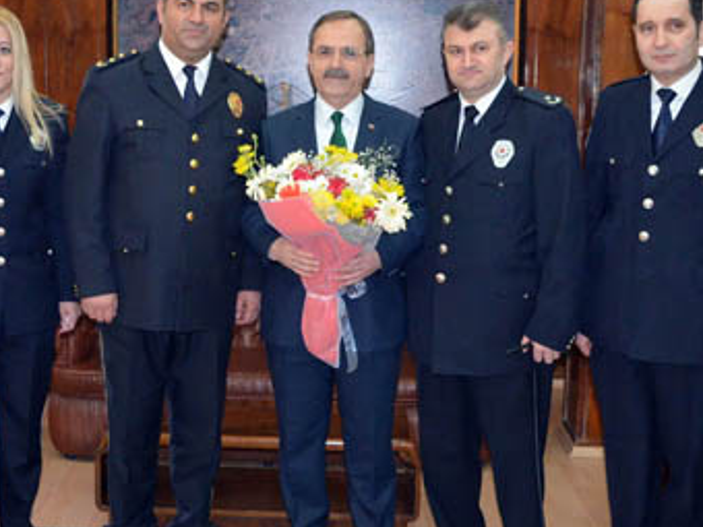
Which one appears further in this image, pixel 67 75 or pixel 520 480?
pixel 67 75

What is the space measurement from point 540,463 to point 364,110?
110 centimetres

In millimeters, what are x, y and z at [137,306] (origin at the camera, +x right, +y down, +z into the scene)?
(-612, 125, 2803)

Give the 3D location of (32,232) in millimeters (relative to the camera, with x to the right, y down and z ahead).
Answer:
(-925, -89, 2801)

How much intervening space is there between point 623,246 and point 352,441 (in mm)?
910

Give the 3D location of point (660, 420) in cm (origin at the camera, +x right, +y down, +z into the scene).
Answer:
(81, 42, 279)

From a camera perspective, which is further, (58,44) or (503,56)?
(58,44)

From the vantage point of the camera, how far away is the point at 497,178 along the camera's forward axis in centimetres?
270

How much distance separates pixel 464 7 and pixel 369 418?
1160 millimetres

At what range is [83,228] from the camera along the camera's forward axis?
272 centimetres

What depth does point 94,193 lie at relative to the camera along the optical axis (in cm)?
272

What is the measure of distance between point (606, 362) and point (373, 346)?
63 cm

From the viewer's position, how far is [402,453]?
366 cm

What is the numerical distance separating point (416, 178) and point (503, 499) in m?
0.92

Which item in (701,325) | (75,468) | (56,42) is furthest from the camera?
(56,42)

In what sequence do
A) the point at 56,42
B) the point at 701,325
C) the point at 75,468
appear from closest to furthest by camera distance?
the point at 701,325
the point at 75,468
the point at 56,42

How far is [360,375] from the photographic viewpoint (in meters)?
2.84

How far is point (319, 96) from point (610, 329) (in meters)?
1.02

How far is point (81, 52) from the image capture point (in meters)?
5.18

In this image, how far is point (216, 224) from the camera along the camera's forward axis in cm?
283

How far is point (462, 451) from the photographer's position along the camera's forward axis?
9.43 feet

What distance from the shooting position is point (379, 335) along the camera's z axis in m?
2.85

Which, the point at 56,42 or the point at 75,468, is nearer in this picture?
the point at 75,468
